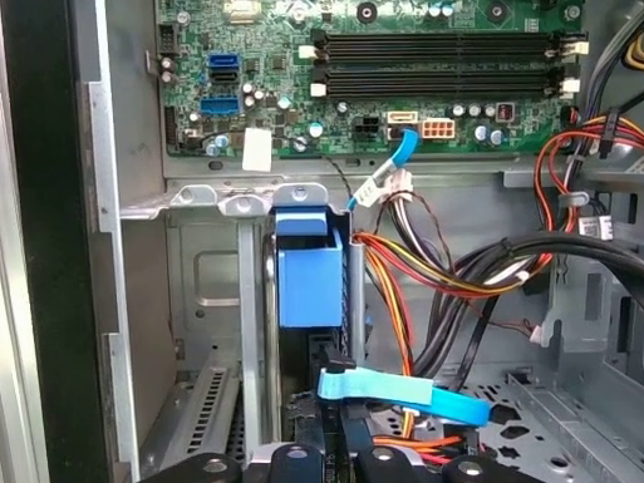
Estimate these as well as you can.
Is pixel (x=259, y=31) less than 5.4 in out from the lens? No.
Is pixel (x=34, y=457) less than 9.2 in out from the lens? No.
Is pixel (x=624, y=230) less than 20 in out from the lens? Yes.
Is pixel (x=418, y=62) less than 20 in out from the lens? Yes.
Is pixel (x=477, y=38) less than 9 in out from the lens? No.
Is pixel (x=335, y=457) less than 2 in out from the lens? No.
